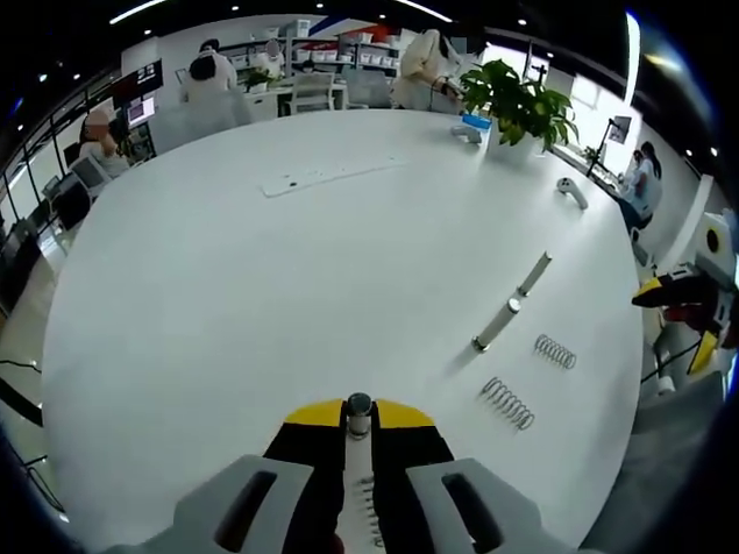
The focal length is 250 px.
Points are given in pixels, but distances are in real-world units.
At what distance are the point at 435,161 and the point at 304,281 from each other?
1.409ft

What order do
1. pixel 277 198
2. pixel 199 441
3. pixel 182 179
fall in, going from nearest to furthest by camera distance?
1. pixel 199 441
2. pixel 277 198
3. pixel 182 179

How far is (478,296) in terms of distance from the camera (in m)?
0.231

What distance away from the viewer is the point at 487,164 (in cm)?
55.4

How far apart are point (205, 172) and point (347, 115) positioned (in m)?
0.605

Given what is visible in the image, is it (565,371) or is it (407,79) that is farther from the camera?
(407,79)

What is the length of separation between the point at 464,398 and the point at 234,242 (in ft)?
0.911

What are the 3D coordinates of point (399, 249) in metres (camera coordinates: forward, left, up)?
(0.266, -0.033, 0.030)

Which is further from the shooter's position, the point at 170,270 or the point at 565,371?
the point at 170,270

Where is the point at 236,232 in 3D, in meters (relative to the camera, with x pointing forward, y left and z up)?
(0.263, 0.159, 0.056)

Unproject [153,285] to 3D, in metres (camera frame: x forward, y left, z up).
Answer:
(0.195, 0.240, -0.006)

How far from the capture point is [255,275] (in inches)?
8.68

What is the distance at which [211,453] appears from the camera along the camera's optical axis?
109 mm

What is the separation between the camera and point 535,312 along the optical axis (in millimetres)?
225

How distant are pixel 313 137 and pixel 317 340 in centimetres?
54.2

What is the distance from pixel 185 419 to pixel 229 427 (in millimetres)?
40

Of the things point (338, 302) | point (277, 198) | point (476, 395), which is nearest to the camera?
point (476, 395)

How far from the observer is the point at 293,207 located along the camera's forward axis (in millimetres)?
304

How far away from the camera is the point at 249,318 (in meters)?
0.188

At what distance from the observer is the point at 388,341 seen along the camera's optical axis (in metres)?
0.189

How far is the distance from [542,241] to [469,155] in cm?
37.8

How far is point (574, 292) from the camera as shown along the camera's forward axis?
0.839 feet

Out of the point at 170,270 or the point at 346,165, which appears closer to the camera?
the point at 170,270
